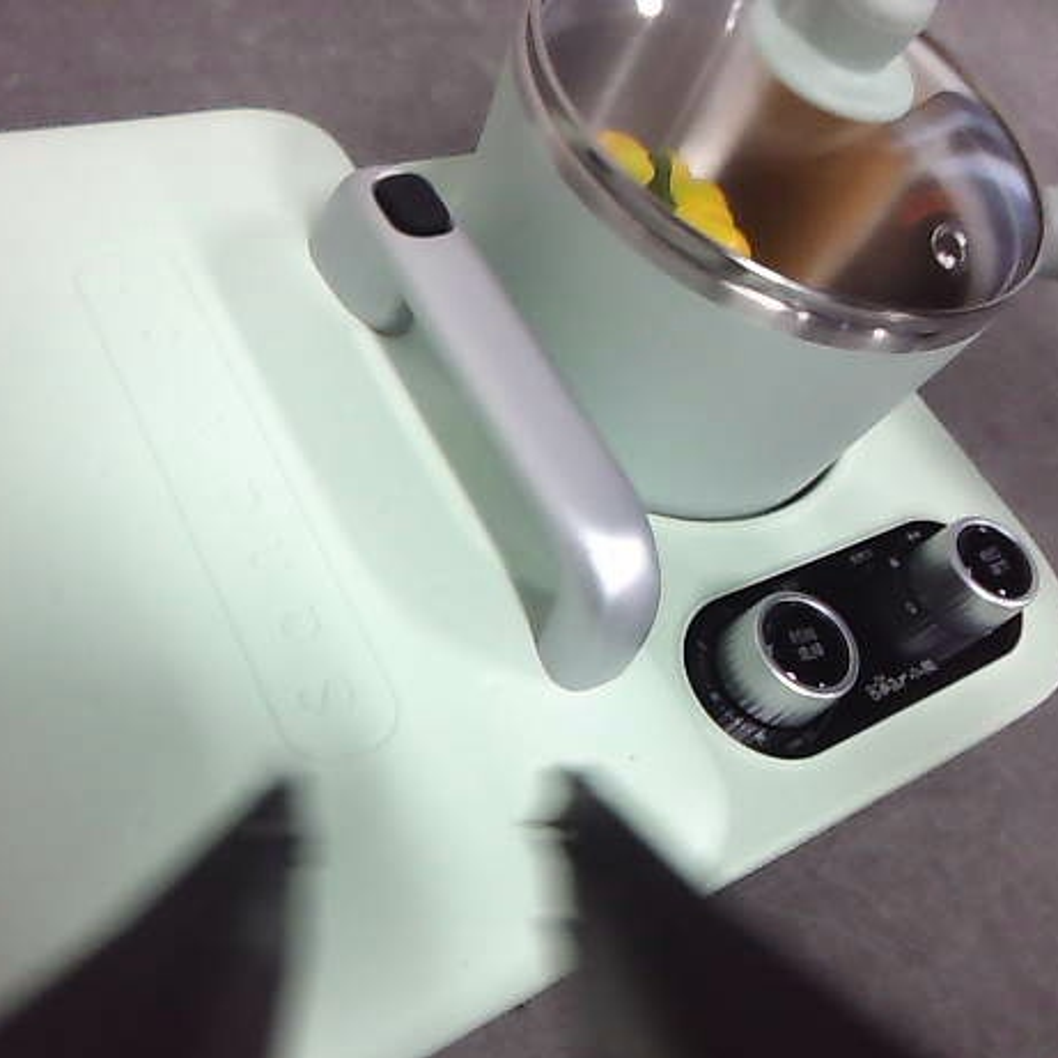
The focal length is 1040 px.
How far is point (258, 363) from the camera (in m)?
0.267
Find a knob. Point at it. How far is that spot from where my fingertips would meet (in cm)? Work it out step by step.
Where the fingertips would meet: pixel (439, 802), depth: about 12.3 cm
Knob: pixel (788, 655), depth: about 28.0 cm
Ahead = object depth - fingertip depth = 28.0 - 12.3 = 15.7 cm
Right of the fingertips: about 9.5 cm
Down from the fingertips: about -0.2 cm
Total distance = sqrt(ahead^2 + right^2 + down^2) = sqrt(15.7^2 + 9.5^2 + (-0.2)^2) = 18.4 cm
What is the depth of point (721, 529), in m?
0.324
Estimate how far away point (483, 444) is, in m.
0.271
